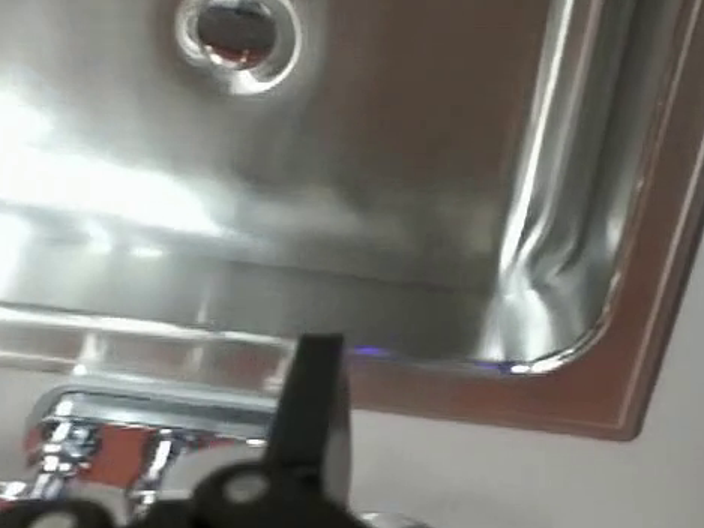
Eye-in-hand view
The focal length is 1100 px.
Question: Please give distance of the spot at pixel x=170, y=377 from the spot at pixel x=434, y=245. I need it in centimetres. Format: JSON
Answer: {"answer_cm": 16.4}

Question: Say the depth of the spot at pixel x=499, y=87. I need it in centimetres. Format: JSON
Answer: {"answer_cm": 57.6}

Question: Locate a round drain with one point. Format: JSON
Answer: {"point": [239, 35]}

